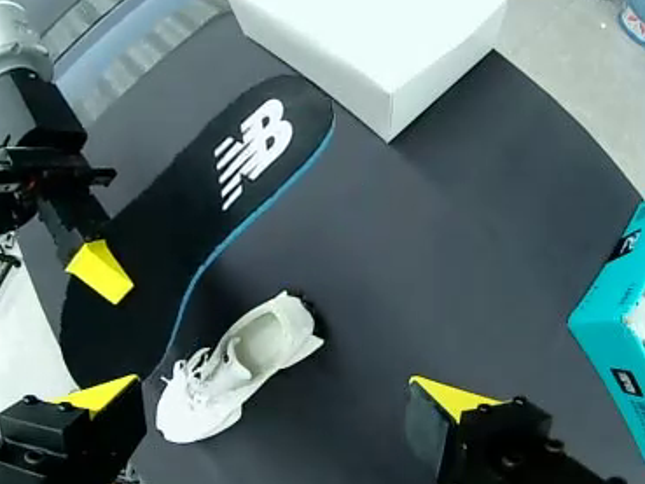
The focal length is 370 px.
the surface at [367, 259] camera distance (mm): 519
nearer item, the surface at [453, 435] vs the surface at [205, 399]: surface at [453, 435]
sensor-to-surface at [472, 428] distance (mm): 70
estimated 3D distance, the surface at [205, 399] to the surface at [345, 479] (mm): 237
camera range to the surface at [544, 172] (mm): 515
